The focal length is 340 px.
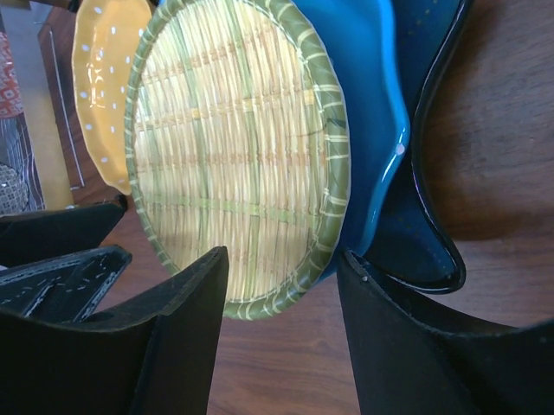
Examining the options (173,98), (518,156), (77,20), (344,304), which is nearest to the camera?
(344,304)

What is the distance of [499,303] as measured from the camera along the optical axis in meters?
0.176

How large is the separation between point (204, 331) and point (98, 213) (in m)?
0.180

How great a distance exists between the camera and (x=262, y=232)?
0.579ft

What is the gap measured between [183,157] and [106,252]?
0.075m

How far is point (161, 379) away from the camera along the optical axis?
7.4 centimetres

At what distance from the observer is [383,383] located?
0.083 m

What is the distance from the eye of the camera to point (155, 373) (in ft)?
0.230

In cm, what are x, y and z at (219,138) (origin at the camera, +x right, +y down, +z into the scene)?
(-3.6, -4.2, 19.2)

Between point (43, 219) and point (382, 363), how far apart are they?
0.243 meters

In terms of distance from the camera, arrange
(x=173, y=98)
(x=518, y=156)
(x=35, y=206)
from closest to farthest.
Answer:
(x=518, y=156) < (x=173, y=98) < (x=35, y=206)

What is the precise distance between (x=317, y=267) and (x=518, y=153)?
0.363ft

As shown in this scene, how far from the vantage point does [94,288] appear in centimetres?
17.4

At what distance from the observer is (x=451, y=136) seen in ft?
0.579

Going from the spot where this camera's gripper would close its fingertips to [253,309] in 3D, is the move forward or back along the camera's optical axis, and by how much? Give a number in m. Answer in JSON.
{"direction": "forward", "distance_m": 0.028}

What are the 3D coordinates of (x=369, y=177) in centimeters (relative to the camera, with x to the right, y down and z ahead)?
(3.5, -1.5, 14.0)

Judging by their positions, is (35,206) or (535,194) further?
(35,206)

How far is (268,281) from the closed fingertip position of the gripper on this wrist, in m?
0.029

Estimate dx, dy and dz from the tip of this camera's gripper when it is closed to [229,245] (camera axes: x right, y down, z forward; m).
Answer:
(-0.030, 0.001, 0.047)

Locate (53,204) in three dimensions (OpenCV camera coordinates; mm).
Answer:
(-265, -10, 387)

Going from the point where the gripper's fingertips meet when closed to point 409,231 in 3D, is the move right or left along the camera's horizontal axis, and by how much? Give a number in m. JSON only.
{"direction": "right", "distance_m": 0.061}

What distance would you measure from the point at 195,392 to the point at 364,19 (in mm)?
145

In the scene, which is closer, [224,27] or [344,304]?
[344,304]

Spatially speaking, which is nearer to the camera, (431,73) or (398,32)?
(431,73)

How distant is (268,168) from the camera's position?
0.169 meters

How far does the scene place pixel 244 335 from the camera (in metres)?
0.323

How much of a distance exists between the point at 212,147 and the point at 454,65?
135mm
